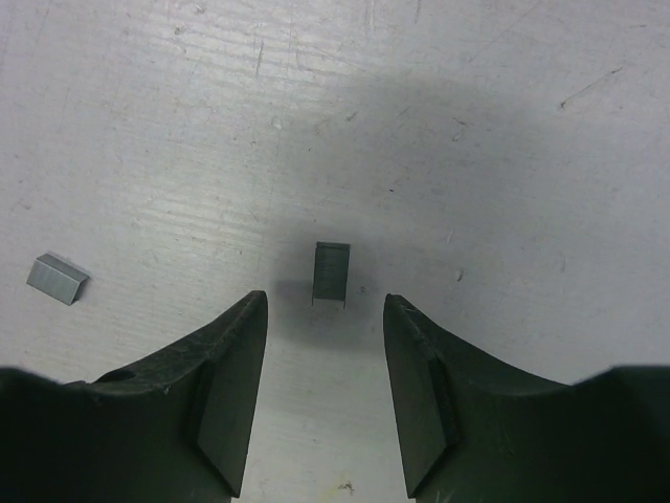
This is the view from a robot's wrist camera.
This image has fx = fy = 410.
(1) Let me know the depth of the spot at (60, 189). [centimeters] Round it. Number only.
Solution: 15
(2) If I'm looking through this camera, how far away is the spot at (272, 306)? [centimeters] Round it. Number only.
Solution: 16
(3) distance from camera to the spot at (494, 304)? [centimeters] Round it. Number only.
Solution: 16
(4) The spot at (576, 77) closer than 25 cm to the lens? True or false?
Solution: true
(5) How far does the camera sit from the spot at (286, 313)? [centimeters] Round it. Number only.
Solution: 16
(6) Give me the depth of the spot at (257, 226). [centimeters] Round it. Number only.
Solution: 15
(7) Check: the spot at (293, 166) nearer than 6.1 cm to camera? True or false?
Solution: false
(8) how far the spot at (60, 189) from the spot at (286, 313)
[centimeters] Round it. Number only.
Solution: 10
